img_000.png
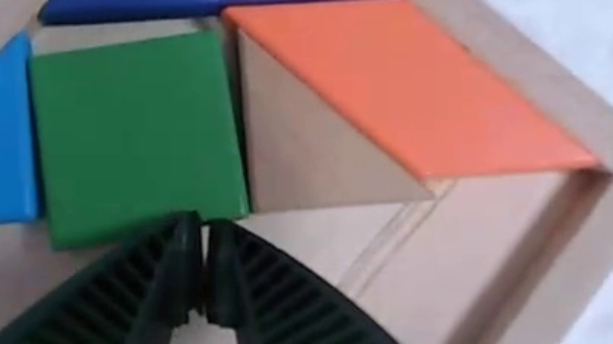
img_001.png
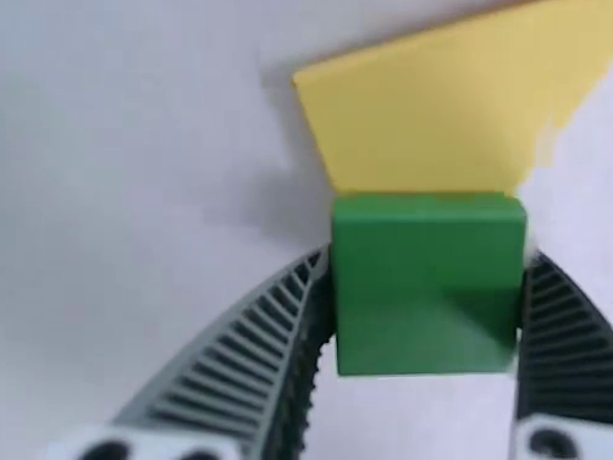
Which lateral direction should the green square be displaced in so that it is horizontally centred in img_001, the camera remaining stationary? left
